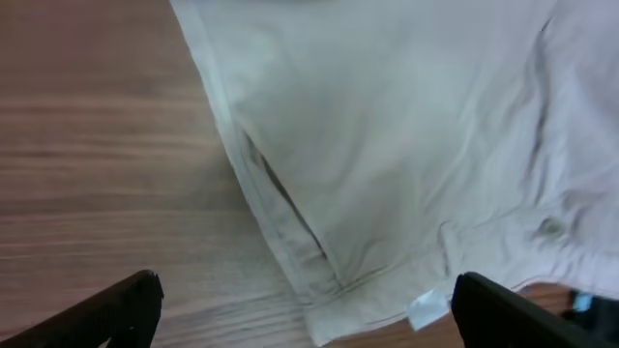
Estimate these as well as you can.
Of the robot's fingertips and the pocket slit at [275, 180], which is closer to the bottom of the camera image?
the robot's fingertips
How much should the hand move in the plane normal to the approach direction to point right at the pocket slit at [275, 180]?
2.5 centimetres to the left and 3.4 centimetres down
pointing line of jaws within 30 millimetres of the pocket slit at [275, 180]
no
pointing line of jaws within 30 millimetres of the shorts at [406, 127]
no
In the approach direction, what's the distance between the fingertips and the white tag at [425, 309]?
approx. 13.0 centimetres
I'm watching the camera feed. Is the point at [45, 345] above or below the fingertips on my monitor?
below
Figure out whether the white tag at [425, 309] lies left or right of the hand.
right
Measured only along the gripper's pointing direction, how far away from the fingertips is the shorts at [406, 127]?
approx. 16.4 centimetres
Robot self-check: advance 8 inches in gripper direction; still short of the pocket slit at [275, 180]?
no
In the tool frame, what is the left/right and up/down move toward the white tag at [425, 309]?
10.4 centimetres to the right and 15.5 centimetres down
